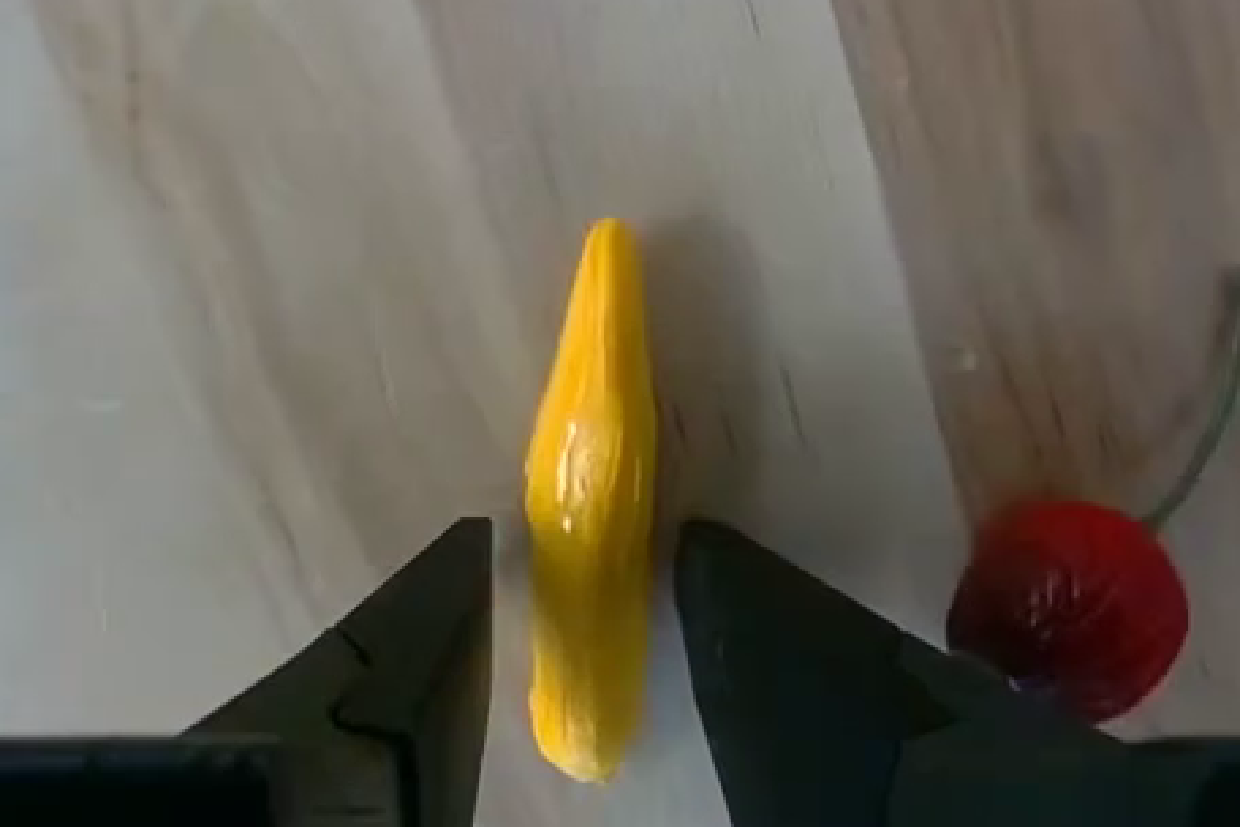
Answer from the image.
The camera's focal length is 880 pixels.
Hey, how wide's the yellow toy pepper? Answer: 1.4 cm
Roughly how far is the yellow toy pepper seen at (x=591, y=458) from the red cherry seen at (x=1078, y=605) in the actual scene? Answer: 5.4 cm
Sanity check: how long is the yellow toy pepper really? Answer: 6.6 cm
